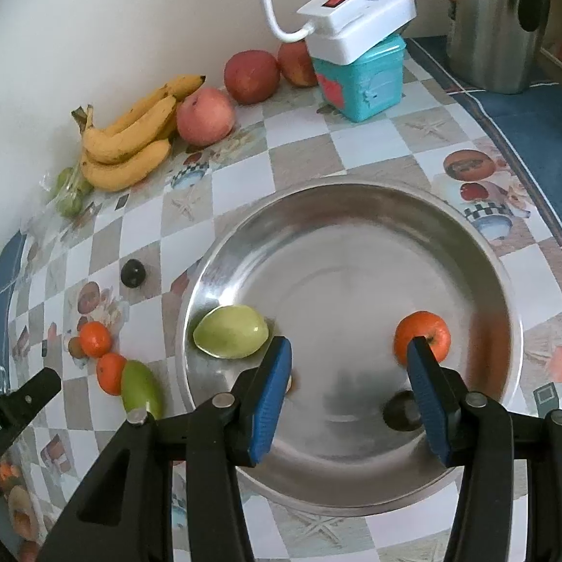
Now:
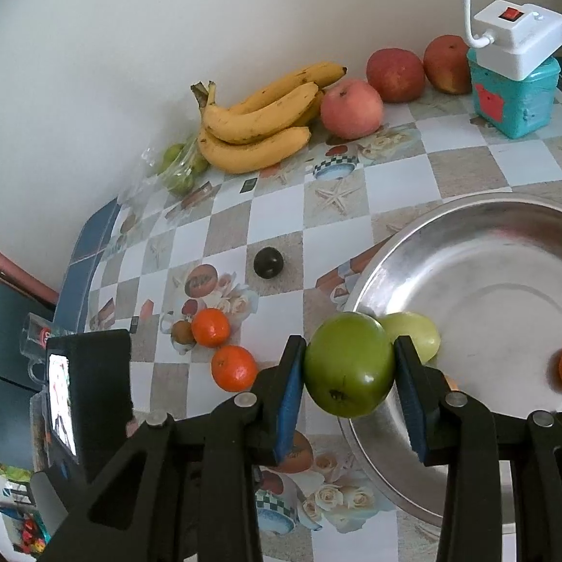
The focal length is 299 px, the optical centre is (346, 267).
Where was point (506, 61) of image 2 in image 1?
[330, 47]
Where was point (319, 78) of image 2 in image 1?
[177, 91]
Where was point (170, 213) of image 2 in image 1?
[64, 237]
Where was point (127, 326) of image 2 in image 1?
[40, 350]
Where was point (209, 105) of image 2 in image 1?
[87, 128]
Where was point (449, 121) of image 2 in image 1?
[296, 115]
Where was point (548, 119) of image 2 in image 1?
[398, 97]
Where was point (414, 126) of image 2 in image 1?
[262, 124]
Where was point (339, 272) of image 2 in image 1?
[188, 274]
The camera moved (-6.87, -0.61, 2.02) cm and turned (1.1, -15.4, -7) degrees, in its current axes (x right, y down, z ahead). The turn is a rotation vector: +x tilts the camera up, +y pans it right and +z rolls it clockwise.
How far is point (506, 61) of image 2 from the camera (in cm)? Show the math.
In image 1: (330, 47)
Lens distortion: too large to triangulate
Estimated depth ≈ 17.3 cm
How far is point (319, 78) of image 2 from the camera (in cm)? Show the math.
In image 1: (177, 91)
Lens distortion: too large to triangulate
Estimated depth ≈ 31.3 cm
